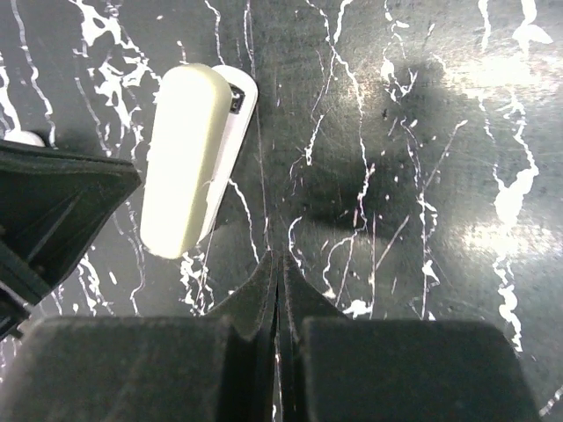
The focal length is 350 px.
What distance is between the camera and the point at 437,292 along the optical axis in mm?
187

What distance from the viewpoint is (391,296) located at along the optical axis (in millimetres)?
196

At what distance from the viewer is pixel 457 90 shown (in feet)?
0.51

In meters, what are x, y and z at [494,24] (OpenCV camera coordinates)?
(0.090, -0.081, 0.144)

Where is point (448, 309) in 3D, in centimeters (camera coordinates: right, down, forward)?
(9.1, 5.2, 18.8)

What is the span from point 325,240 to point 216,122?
90mm

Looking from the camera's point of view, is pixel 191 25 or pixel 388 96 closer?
pixel 388 96

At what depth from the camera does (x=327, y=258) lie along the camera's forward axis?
0.20 m

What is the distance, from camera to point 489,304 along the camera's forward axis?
0.590ft

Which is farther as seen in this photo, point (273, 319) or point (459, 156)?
point (459, 156)

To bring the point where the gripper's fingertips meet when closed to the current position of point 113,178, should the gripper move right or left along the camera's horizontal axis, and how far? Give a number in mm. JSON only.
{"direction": "left", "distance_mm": 88}

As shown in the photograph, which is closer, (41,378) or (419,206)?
(41,378)

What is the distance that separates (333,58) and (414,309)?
5.58 inches

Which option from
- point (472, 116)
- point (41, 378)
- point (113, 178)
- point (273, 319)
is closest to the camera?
point (41, 378)

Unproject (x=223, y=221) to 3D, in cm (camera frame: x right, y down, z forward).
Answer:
(-3.7, 0.4, 21.7)

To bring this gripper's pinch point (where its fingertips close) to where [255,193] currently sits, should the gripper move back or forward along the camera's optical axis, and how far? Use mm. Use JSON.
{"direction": "forward", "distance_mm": 55}

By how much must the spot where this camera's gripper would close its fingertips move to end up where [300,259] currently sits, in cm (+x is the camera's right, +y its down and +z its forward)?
(1.3, 0.7, 5.9)

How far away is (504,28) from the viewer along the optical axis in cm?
14.4

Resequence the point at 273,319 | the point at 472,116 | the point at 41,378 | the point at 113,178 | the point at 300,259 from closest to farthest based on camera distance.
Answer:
the point at 41,378
the point at 273,319
the point at 472,116
the point at 113,178
the point at 300,259

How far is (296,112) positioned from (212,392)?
16.8 centimetres

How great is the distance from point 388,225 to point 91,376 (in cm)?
17.1

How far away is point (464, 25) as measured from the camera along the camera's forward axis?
0.15 meters

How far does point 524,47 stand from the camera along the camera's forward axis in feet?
0.47

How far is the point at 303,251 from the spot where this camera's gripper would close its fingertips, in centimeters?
5.8

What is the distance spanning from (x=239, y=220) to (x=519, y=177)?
14.8 centimetres

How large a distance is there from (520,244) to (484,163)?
4.5 cm

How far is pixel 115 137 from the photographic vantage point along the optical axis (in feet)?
0.73
